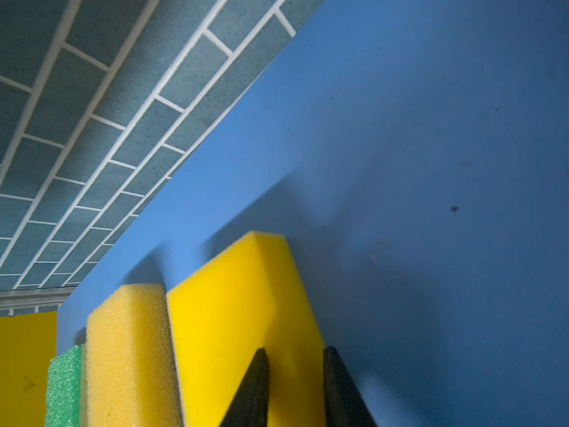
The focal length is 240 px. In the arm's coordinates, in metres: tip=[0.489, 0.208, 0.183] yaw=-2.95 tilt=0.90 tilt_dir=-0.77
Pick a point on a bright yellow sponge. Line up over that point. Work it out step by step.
Bright yellow sponge: pixel (236, 309)
Spot straight below the gripper: (290, 359)
Offset right in the image ≈ -0.022 m
Offset up in the image ≈ 0.018 m
Image right, in the arm's axes = (cos(yaw), sin(yaw)) = (cos(-2.95), sin(-2.95)) = (-0.982, -0.190)
Image up, in the arm's axes = (-sin(yaw), cos(yaw)) = (0.190, -0.982)
Move = offset right × image right + offset up × image up = -0.022 × (-0.982, -0.190) + 0.018 × (0.190, -0.982) = (0.025, -0.013) m
Target = tip + move = (0.489, 0.208) + (0.025, -0.013) = (0.514, 0.195) m
Length of the move = √(0.025² + (-0.013)²) = 0.028 m
Lined up before moving (within 0.02 m)? 0.028 ≥ 0.02, so no
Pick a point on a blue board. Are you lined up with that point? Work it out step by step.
Blue board: pixel (427, 144)
Spot straight below the gripper: (290, 359)
Offset right in the image ≈ 0.053 m
Offset up in the image ≈ 0.076 m
Image right, in the arm's axes = (cos(yaw), sin(yaw)) = (cos(-2.95), sin(-2.95)) = (-0.982, -0.190)
Image up, in the arm's axes = (-sin(yaw), cos(yaw)) = (0.190, -0.982)
Move = offset right × image right + offset up × image up = 0.053 × (-0.982, -0.190) + 0.076 × (0.190, -0.982) = (-0.038, -0.085) m
Target = tip + move = (0.489, 0.208) + (-0.038, -0.085) = (0.451, 0.123) m
Length of the move = √((-0.038)² + (-0.085)²) = 0.093 m
Lined up (within 0.02 m)? 0.093 ≥ 0.02, so no
